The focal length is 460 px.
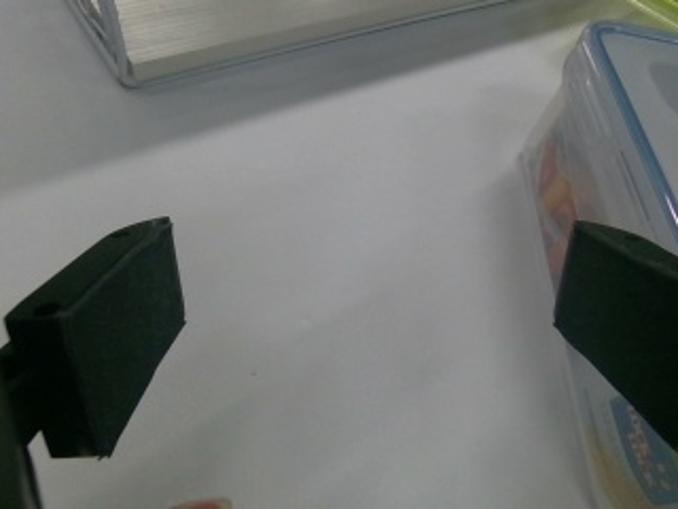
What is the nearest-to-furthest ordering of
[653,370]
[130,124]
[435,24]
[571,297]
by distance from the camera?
[653,370] < [571,297] < [130,124] < [435,24]

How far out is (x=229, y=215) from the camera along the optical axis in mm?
189

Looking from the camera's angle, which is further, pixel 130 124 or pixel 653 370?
pixel 130 124

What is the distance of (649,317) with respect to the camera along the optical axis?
7.9cm

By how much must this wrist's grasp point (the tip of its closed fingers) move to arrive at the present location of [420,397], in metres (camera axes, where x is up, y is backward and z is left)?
(-0.054, -0.052, -0.024)

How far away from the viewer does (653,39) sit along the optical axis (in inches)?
7.38

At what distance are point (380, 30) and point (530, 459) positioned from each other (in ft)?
0.817

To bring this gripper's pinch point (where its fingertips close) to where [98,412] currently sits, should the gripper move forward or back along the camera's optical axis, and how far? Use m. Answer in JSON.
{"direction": "back", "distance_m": 0.035}

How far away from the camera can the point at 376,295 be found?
17.9 centimetres

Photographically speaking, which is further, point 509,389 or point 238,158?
point 238,158

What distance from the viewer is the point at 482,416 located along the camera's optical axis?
0.160m

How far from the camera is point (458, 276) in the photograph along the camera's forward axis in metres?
0.192

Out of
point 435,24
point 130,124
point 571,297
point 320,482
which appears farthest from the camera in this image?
point 435,24

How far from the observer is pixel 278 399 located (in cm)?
15.0

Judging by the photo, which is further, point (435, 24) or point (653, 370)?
point (435, 24)

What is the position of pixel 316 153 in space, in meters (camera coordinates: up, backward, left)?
(0.048, -0.217, 0.011)

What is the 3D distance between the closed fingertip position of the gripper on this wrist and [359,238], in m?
0.086

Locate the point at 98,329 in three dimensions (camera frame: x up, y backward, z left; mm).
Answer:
(-12, -73, 38)

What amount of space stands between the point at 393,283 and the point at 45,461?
0.127 m

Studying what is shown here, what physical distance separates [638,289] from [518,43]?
281mm

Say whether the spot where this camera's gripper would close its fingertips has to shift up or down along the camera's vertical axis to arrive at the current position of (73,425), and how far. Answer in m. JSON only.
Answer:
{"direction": "down", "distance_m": 0.031}

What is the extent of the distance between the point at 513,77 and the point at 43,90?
25.7 centimetres

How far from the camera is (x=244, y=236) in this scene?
0.604ft

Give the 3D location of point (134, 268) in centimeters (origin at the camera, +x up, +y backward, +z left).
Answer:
(-0.3, -8.4, 3.7)

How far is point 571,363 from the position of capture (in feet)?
0.577

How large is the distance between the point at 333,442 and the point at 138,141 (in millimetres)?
150

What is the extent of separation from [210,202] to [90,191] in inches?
1.85
